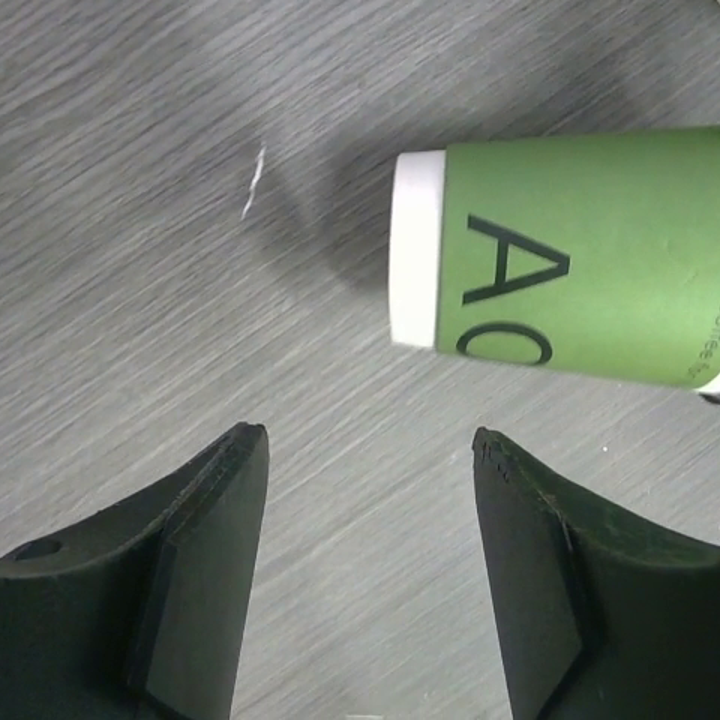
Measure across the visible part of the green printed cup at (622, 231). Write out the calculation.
True size ≈ 6.7 cm
Endpoints: (619, 134), (627, 378)
Size in the image = √((627 - 619)² + (378 - 134)²) = 244 px
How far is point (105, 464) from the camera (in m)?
0.220
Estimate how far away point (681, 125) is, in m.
0.237
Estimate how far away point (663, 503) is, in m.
0.334
